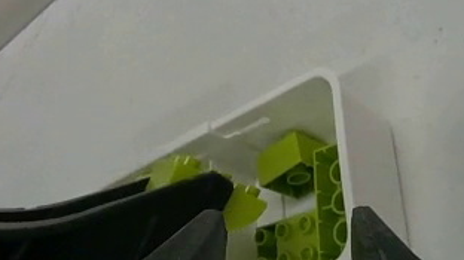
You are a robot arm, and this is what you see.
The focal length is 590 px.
* **the yellow-green lego at (286, 164) distance from viewpoint:** 0.314 meters
* **the yellow-green lego at (286, 164) measured width:** 0.031 meters
